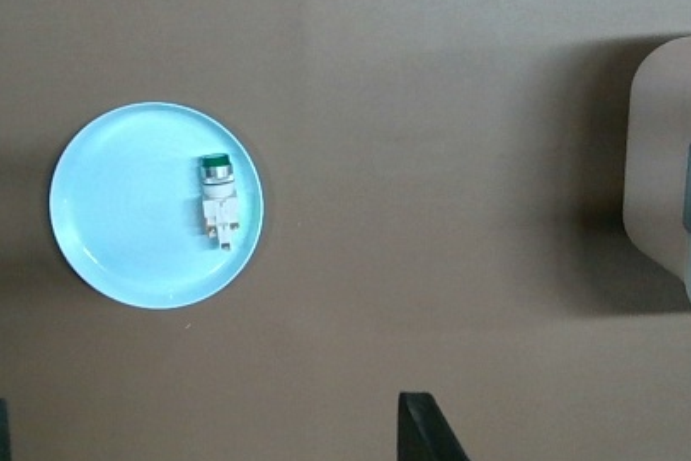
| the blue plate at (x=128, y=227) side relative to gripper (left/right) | left |
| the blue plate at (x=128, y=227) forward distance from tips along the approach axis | 0.42 m |
